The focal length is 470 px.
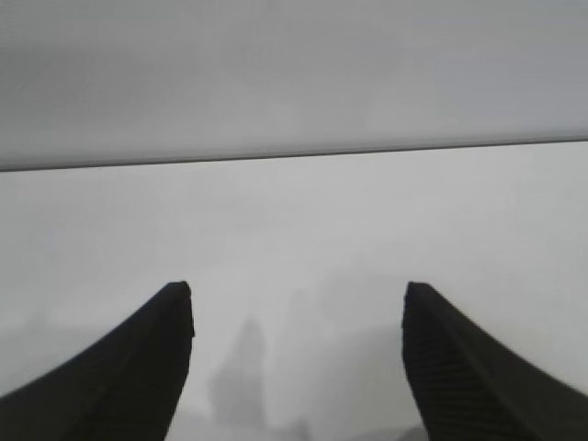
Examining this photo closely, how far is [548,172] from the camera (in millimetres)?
393

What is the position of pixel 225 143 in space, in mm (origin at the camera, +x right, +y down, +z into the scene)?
(-49, -43, 315)

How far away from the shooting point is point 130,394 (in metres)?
0.081

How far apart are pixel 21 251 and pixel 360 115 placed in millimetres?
220

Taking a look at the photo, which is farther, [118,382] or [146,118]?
[146,118]

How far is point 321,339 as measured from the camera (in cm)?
27.9

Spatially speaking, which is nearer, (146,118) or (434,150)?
(146,118)

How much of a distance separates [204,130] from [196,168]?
0.025 meters

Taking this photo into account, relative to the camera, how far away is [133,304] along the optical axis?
258 mm

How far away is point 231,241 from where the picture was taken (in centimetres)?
28.9

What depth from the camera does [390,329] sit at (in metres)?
0.294

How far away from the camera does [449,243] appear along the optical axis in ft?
1.096

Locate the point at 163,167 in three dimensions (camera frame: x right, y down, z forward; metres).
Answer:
(-0.085, -0.025, 0.297)

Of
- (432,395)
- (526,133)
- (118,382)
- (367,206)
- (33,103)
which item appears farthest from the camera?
(526,133)

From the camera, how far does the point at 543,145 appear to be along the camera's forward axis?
0.405 meters

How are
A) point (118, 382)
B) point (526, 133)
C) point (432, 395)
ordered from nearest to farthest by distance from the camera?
1. point (118, 382)
2. point (432, 395)
3. point (526, 133)

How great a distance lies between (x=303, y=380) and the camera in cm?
26.6

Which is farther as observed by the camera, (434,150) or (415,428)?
(434,150)

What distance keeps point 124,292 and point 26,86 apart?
0.117 metres

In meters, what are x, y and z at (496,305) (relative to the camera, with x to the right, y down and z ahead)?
(0.133, 0.066, 0.323)

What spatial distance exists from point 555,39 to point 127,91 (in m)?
0.261

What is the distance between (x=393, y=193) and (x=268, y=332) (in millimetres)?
135

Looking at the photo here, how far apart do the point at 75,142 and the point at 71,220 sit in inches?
1.87
